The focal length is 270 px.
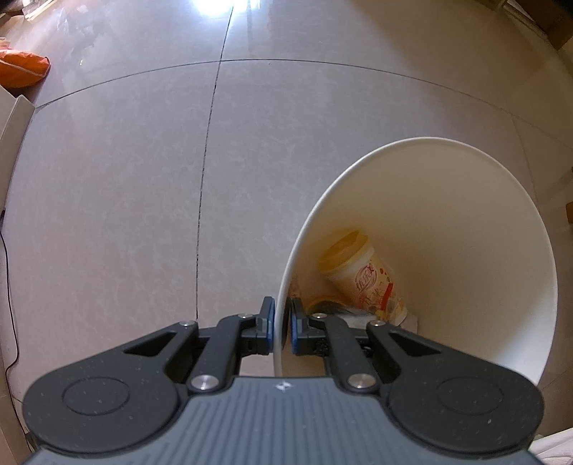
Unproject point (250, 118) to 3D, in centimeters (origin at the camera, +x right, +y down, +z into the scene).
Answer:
(-6.2, -20.5, 40.6)

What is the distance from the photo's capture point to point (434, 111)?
428 mm

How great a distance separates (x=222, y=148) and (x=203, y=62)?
220mm

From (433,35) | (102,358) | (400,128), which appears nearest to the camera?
(102,358)

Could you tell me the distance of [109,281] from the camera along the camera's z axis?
36.0 cm

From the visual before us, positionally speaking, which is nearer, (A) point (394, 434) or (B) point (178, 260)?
(A) point (394, 434)

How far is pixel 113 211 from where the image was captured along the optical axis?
37.6cm

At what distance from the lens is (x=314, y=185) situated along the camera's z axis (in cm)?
39.3

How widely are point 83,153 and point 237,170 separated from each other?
328 mm

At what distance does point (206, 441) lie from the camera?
0.142ft

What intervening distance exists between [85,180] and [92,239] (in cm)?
12.0

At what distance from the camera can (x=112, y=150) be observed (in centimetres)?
39.1

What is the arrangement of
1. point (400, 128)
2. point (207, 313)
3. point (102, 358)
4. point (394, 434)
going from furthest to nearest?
point (400, 128) > point (207, 313) > point (102, 358) > point (394, 434)

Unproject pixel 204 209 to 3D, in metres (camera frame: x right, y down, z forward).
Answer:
(-0.123, -0.049, 0.383)

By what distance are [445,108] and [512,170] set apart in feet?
0.684

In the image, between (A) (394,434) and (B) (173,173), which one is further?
(B) (173,173)

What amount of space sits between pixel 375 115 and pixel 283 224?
256 millimetres

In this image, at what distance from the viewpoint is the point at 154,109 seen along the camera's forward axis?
40.5 centimetres

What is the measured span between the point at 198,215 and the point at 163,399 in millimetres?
352

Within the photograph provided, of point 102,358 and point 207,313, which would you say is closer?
point 102,358

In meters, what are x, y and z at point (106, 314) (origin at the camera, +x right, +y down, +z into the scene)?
(-0.296, 0.116, 0.352)

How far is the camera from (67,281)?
0.355 metres

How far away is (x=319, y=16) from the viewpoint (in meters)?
0.458
